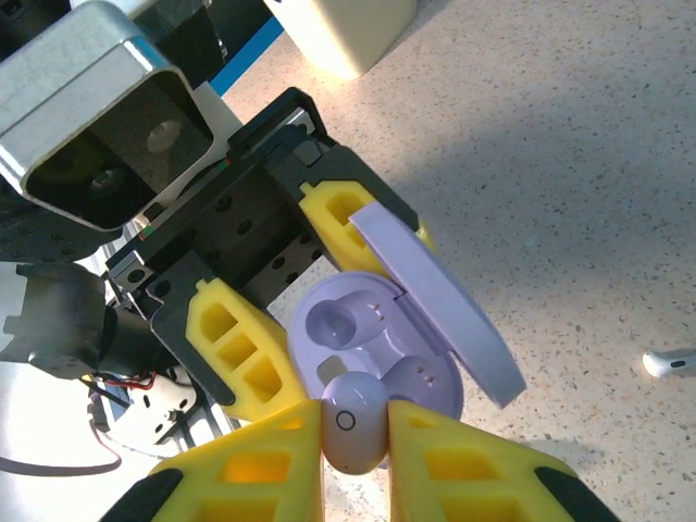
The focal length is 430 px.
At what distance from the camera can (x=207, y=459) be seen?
0.066m

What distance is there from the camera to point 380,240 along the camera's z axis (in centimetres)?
9.5

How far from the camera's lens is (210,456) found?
0.067m

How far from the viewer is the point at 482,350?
0.084m

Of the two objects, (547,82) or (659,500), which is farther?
(547,82)

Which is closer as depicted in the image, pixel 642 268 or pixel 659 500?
pixel 659 500

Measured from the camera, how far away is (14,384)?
1.841 ft

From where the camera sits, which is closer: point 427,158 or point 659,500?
point 659,500

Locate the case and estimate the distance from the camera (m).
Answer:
(370, 326), 0.128 m

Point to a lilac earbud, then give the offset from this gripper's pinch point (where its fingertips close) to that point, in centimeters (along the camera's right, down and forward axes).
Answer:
(355, 422), offset (0.0, -0.3, -0.7)

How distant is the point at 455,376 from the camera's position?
11.4 centimetres

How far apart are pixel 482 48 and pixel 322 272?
0.882 ft

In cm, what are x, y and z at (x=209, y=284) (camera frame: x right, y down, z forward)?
(-4.4, 0.6, 13.3)

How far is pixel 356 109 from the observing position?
0.461 m

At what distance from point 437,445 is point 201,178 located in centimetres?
11.8

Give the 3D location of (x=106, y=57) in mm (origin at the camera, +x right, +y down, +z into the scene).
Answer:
(-50, -43, 87)

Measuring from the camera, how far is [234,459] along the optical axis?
2.76 inches

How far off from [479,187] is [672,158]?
135 mm

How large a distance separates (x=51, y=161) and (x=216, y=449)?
66 mm
